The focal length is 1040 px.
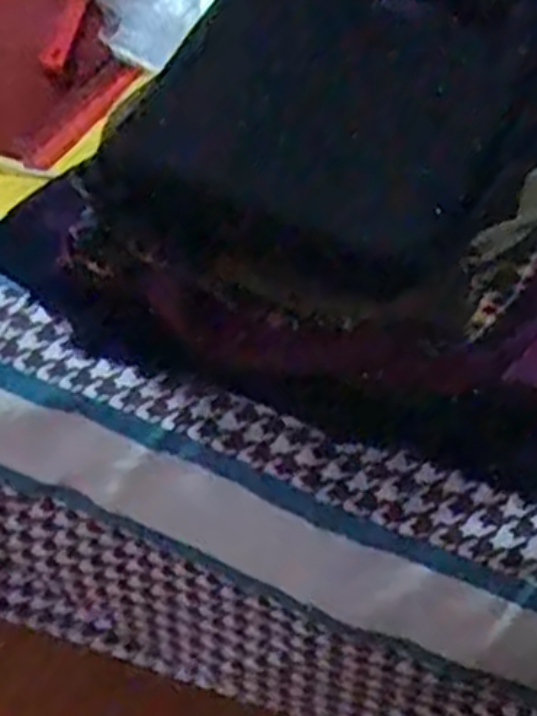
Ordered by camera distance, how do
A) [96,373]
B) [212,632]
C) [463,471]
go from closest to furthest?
[463,471] < [96,373] < [212,632]

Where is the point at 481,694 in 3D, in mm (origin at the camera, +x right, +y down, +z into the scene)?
(155, 247, 743)

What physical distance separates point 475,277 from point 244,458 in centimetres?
20.2

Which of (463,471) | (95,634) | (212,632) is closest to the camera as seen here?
(463,471)

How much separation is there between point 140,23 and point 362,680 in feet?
2.016

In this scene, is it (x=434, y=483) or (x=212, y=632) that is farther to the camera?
(x=212, y=632)

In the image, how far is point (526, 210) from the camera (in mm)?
693

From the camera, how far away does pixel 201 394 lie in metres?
0.736

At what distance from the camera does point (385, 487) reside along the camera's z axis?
2.279 feet

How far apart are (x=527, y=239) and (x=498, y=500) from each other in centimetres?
17.5

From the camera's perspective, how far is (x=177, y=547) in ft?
2.552

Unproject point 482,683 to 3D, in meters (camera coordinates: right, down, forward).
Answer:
(0.154, 0.235, 0.732)

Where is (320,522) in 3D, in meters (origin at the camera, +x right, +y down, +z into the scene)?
(0.036, 0.115, 0.720)

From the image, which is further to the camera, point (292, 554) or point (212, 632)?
point (212, 632)

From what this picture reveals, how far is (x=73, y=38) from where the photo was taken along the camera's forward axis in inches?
38.54

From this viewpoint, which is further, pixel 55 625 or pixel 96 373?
pixel 55 625

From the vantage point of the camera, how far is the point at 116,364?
752 mm

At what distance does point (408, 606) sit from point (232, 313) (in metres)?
0.245

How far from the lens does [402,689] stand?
2.566 feet

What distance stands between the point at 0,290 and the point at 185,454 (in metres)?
0.188

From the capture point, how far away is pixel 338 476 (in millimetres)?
705

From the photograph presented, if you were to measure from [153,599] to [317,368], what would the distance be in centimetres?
26.6

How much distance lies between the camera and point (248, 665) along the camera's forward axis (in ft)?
2.780
